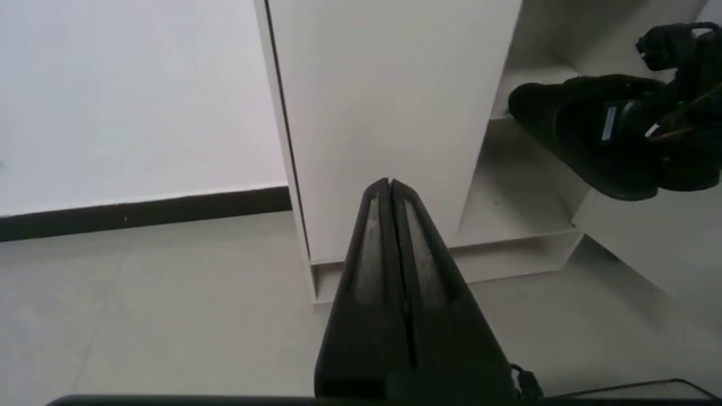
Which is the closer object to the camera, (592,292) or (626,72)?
(626,72)

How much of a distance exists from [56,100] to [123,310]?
0.299 meters

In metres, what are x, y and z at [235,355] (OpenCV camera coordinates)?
(-0.169, 0.202, 0.494)

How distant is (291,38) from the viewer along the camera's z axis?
26.2 cm

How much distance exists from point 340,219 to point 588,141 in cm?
24.1

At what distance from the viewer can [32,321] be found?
0.525 m

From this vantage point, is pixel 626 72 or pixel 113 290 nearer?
pixel 626 72

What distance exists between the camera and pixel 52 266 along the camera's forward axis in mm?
577

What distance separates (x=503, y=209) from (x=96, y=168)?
23.56 inches

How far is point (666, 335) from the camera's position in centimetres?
51.5

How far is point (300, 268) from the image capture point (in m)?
0.576

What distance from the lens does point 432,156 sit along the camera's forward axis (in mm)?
363

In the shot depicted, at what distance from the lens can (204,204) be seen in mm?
607

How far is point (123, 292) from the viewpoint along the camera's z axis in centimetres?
55.1

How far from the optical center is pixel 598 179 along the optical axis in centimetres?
28.1

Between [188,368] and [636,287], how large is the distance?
0.662m

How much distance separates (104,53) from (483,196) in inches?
20.78

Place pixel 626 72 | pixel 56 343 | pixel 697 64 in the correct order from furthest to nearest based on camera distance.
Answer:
pixel 56 343, pixel 626 72, pixel 697 64

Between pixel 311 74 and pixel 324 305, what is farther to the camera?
pixel 324 305

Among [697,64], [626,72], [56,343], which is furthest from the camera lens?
[56,343]

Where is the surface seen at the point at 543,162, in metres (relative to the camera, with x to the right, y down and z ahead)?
(0.281, -0.066, 0.567)

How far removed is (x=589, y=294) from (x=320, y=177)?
1.513 feet

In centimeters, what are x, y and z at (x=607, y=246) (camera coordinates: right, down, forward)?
(31.5, 5.2, 46.6)
